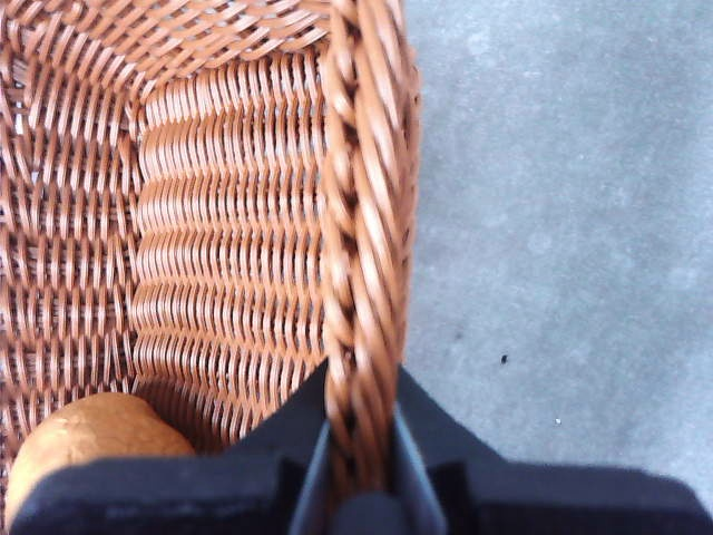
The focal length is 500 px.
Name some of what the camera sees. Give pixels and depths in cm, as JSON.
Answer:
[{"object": "potato", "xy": [89, 440], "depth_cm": 15.9}]

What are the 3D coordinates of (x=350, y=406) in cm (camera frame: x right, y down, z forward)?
(-0.3, 2.5, 8.9)

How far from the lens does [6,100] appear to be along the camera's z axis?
195 millimetres

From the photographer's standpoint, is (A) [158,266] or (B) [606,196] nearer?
(A) [158,266]

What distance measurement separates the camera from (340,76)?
8.7cm

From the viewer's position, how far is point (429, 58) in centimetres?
29.7

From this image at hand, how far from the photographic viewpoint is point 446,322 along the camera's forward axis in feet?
0.846

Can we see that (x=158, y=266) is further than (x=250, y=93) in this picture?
Yes

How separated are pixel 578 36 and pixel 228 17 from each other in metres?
0.186

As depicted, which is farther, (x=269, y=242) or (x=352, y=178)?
(x=269, y=242)

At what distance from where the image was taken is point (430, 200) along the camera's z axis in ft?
0.906

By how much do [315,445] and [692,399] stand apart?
194 mm

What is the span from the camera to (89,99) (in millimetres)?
217

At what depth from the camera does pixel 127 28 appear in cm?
19.1

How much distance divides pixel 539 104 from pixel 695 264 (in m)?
0.109

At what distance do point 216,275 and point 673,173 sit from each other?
208 millimetres

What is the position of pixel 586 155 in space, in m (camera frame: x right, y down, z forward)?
(0.109, -0.055, 0.249)

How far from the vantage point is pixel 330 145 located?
8.8 cm
